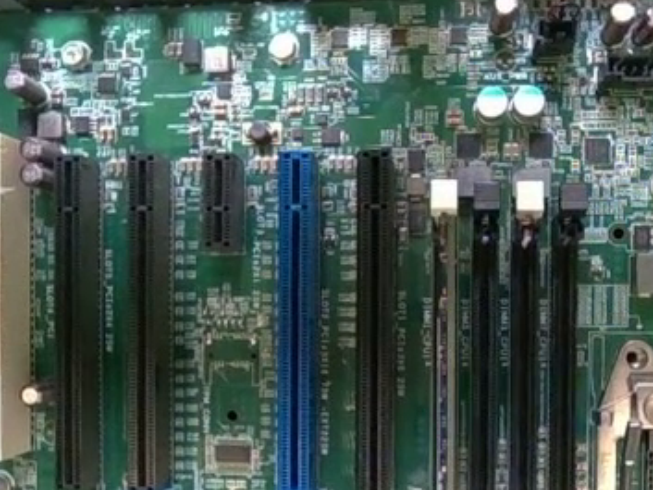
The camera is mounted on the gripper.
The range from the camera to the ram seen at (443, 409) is 18.6 centimeters.
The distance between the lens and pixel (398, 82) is 20.0 centimeters.
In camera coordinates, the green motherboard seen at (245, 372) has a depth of 19.9 centimeters.
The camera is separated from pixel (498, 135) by 19.3 centimeters.
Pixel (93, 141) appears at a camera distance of 21.2 centimeters.
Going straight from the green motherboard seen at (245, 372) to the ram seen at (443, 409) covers 5.5 centimeters.
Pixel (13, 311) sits 20.2 centimeters from the camera.
